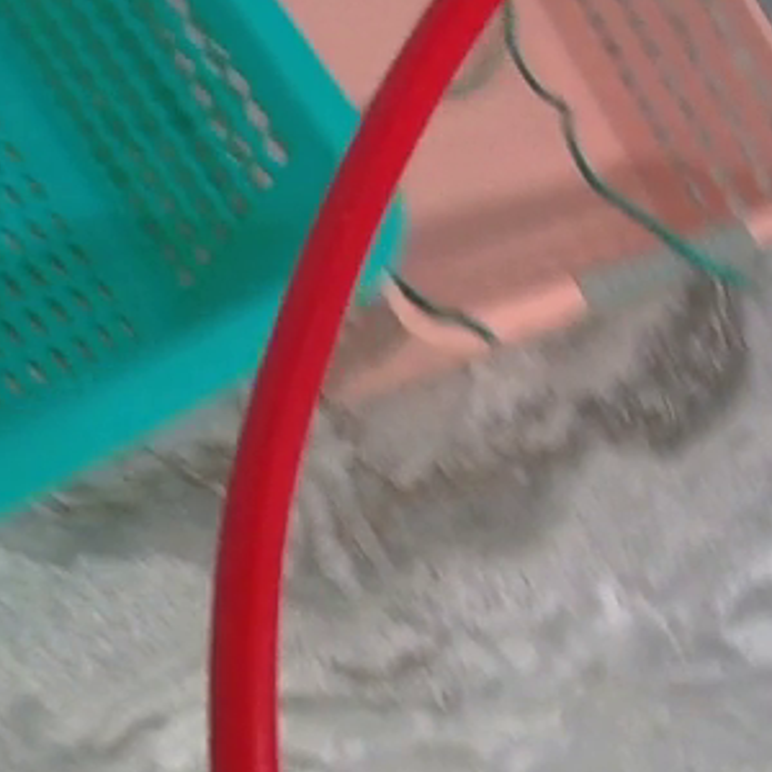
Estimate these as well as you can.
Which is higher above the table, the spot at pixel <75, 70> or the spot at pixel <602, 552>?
The spot at pixel <75, 70> is higher.

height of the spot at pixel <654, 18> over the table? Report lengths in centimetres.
Its height is 4.8 centimetres.

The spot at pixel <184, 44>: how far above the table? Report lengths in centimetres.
It's 8.0 centimetres up.

